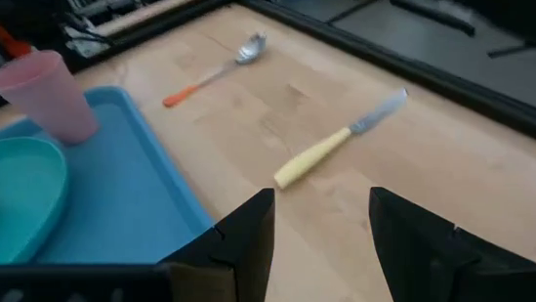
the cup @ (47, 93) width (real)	7.5 cm
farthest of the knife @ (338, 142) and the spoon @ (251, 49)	the spoon
